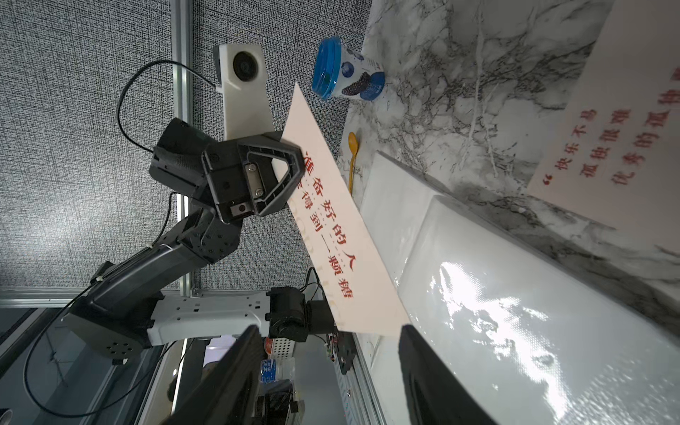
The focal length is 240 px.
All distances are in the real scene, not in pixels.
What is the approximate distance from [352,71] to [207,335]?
0.502m

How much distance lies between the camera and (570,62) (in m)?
0.163

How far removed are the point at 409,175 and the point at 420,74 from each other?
0.435 feet

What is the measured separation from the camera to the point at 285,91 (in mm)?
616

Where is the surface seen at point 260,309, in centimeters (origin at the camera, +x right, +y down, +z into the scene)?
(-13.4, 18.3, 45.0)

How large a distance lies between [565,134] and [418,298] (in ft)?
0.581

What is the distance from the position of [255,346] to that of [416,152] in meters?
0.294

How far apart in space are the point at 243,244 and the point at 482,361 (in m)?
0.702

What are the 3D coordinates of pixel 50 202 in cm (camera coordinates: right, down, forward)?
(-70.6, -0.8, 59.5)

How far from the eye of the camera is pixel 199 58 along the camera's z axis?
1.784 ft

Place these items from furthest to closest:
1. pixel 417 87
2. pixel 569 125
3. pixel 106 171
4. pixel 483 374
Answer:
pixel 106 171 > pixel 417 87 > pixel 483 374 > pixel 569 125

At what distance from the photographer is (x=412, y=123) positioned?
0.333 meters

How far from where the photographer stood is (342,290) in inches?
6.26

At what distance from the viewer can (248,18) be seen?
21.10 inches

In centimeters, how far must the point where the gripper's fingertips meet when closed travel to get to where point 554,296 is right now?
14.7

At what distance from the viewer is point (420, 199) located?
285mm

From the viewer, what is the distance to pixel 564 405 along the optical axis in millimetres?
141

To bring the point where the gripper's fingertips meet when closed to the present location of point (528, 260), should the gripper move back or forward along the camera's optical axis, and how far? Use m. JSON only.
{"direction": "forward", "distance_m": 0.064}

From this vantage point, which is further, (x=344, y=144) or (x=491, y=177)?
(x=344, y=144)

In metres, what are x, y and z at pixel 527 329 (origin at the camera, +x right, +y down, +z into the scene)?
(0.132, 0.077, 0.160)

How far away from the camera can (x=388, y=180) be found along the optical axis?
14.40 inches

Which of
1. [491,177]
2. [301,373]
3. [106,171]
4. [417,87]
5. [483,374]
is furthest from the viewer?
[301,373]

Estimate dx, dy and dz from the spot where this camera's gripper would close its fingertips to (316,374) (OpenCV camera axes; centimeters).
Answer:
(-4.1, 37.2, 54.5)

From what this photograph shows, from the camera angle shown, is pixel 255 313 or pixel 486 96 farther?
pixel 255 313

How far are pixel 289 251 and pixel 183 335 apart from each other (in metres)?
0.422

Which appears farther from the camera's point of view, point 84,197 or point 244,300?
point 84,197

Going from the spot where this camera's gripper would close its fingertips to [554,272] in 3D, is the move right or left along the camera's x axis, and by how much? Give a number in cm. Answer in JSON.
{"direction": "right", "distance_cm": 13.8}
